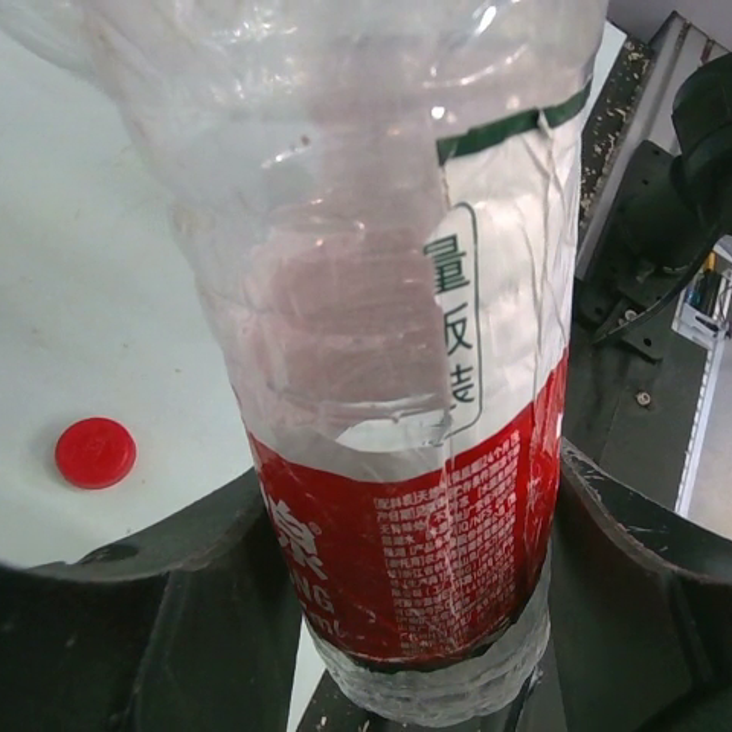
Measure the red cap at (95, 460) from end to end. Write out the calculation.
Real size ≈ 3.1 cm
Opposite edges: (95, 418), (95, 488)
Apparent size = 488 − 418 = 70 px
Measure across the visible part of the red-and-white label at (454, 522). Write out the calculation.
Real size ≈ 4.6 cm
Opposite edges: (288, 565), (556, 496)
Apparent size = √((556 − 288)² + (565 − 496)²) = 277 px
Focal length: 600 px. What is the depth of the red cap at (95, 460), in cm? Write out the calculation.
Depth = focal length × real size / apparent size = 600 × 3.1 / 70 = 26.6 cm
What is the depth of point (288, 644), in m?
0.109
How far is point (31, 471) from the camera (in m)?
0.261
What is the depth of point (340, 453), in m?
0.074
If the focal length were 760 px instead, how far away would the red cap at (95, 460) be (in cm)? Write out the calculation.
Depth = focal length × real size / apparent size = 760 × 3.1 / 70 = 33.7 cm
